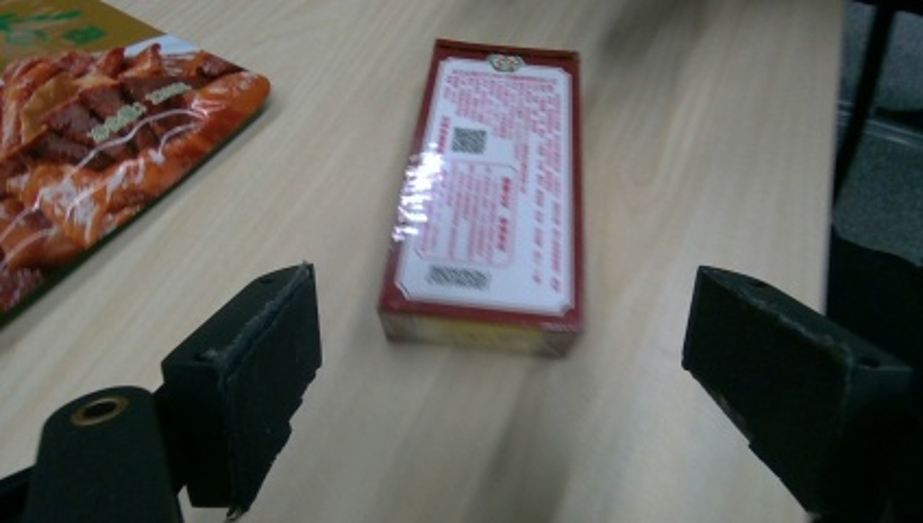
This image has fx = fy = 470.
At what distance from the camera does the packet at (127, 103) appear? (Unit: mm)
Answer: approx. 186 mm
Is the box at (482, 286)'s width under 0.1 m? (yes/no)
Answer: yes
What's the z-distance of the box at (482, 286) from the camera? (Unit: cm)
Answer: approx. 14 cm
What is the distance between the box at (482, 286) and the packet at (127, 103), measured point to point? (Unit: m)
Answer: approx. 0.16 m
